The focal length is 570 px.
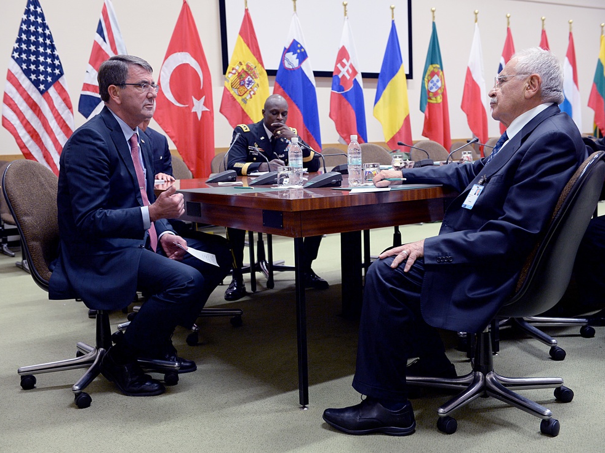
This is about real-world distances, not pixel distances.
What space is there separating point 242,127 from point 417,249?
7.99ft

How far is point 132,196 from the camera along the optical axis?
2.08m

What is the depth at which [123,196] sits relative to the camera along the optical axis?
2.07 m

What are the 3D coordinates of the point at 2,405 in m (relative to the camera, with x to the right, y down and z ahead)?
(-1.03, 0.62, 1.98)

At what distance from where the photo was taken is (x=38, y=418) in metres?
1.86

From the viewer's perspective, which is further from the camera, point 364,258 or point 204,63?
point 204,63

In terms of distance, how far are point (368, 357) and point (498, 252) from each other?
0.46 m

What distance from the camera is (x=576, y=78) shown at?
296 inches

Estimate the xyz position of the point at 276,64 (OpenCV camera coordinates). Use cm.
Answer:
(-29, -184, 655)

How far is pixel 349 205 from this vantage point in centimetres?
182

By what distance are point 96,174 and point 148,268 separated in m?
0.36

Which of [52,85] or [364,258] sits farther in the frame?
[52,85]

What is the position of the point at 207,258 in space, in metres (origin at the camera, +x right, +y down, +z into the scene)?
(-0.36, 0.12, 2.17)

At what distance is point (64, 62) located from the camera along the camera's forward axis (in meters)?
5.54

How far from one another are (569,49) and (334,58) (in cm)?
310

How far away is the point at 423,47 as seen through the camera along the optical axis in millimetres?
7743

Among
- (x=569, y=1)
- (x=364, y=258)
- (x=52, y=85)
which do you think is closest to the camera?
(x=364, y=258)

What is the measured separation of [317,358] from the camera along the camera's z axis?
2.36m

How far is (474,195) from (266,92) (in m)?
4.18

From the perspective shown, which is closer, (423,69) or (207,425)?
(207,425)

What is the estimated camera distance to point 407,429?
166cm

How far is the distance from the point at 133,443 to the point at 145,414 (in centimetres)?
20

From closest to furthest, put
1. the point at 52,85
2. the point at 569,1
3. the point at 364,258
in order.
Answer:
the point at 364,258 < the point at 52,85 < the point at 569,1
